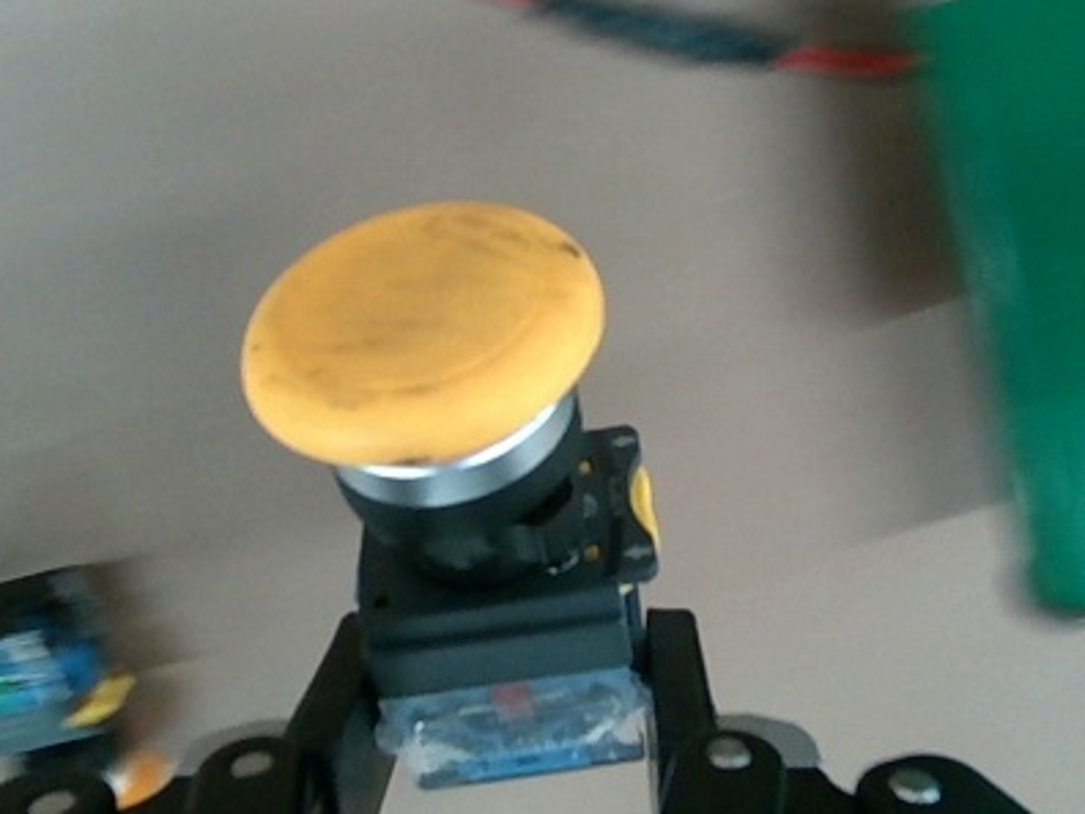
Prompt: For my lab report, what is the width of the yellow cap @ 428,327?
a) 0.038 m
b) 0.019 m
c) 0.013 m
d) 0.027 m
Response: a)

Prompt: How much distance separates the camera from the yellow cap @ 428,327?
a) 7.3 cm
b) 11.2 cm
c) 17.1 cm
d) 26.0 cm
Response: b)

